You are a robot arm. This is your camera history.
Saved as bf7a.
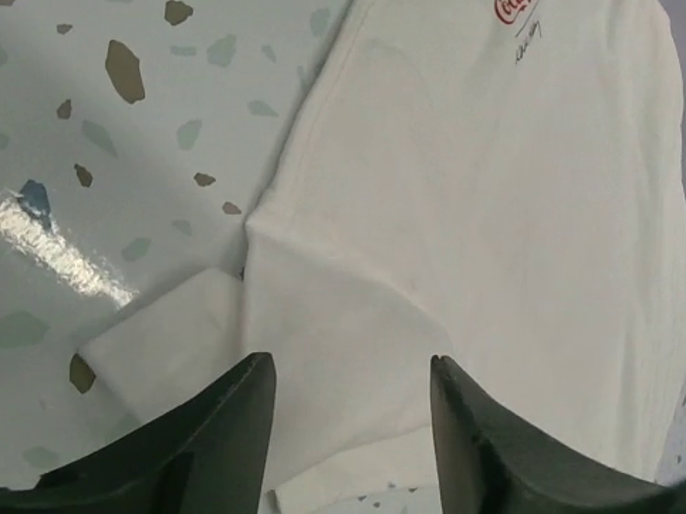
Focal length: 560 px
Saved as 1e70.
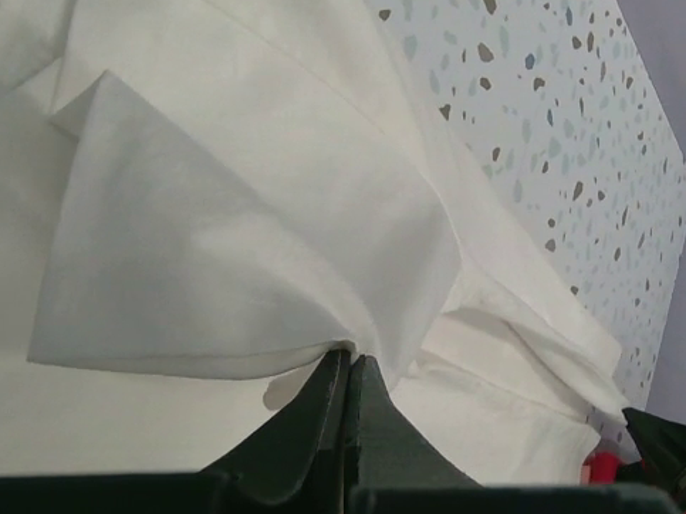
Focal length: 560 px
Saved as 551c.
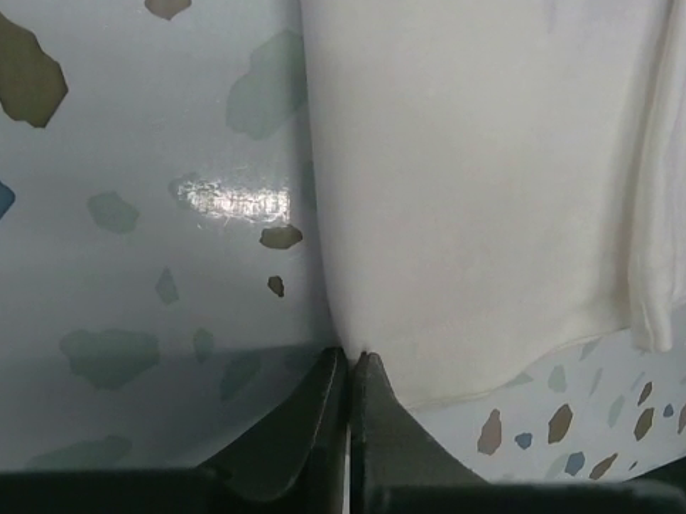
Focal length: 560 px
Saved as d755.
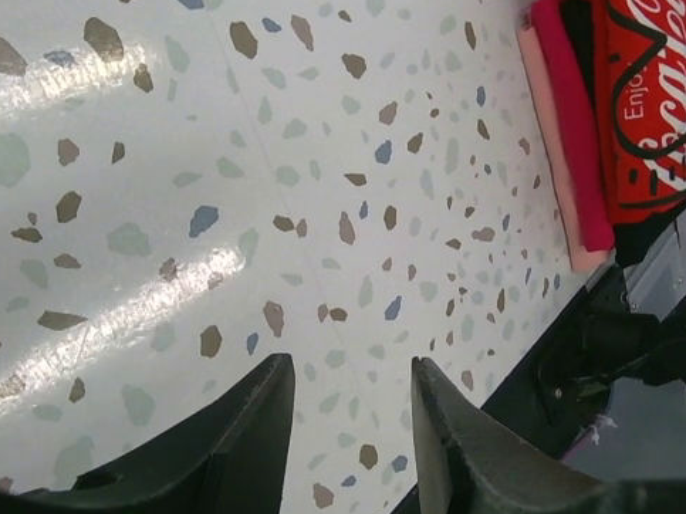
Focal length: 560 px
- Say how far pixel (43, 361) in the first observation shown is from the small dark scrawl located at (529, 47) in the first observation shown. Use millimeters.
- 360 millimeters
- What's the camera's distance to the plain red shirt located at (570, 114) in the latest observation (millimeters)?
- 461 millimeters
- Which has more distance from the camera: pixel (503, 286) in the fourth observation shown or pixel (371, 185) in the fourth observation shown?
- pixel (503, 286) in the fourth observation shown
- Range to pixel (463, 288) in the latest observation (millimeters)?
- 420 millimeters
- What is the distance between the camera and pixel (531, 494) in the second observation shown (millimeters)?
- 32 millimeters
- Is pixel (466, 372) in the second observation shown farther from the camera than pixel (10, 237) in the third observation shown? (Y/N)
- Y
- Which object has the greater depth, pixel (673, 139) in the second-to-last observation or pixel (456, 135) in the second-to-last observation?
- pixel (673, 139) in the second-to-last observation
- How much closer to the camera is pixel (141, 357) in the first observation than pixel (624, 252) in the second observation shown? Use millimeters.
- 420 millimeters
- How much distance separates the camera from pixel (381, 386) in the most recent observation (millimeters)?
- 363 millimeters
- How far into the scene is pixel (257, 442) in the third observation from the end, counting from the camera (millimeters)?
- 87 millimeters
